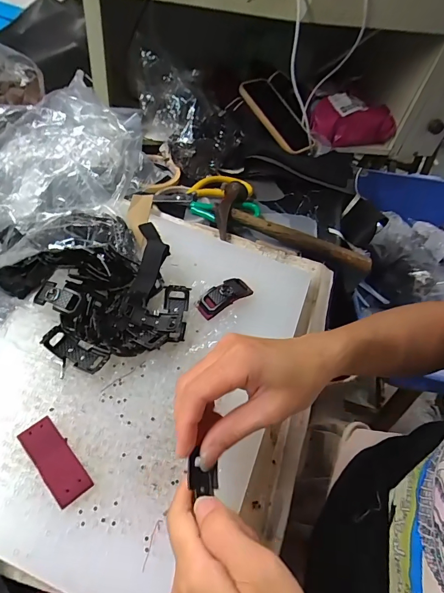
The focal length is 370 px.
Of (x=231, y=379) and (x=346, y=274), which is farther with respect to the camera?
(x=346, y=274)

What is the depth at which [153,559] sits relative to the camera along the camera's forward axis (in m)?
0.25

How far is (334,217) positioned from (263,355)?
51.8 centimetres

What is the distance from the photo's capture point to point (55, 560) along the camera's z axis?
24.4 cm

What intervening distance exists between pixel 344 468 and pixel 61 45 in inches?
33.75

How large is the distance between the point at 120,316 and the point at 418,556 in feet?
0.95

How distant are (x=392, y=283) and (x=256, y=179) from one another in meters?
0.40

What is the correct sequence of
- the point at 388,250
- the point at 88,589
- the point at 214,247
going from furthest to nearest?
1. the point at 388,250
2. the point at 214,247
3. the point at 88,589

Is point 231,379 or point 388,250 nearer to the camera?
point 231,379

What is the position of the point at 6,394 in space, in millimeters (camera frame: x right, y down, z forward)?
(-180, 81, 309)

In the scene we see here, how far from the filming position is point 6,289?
386 millimetres

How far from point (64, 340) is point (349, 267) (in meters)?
0.39

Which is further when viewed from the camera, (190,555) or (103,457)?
(103,457)

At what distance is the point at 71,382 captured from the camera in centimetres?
32.1

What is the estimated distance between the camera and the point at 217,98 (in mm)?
780

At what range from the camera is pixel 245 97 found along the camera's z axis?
2.207 feet

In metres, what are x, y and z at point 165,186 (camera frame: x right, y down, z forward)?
(-0.087, -0.170, 0.573)

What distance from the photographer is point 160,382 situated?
335mm

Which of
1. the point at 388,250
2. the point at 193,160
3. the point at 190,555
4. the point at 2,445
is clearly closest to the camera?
the point at 190,555

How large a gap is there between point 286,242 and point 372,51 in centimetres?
49.0

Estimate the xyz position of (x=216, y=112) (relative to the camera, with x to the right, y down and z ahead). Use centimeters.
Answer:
(-1.1, -33.5, 67.4)

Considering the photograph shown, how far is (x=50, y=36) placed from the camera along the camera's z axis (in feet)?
2.29

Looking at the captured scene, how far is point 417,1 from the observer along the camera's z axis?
1.803 feet
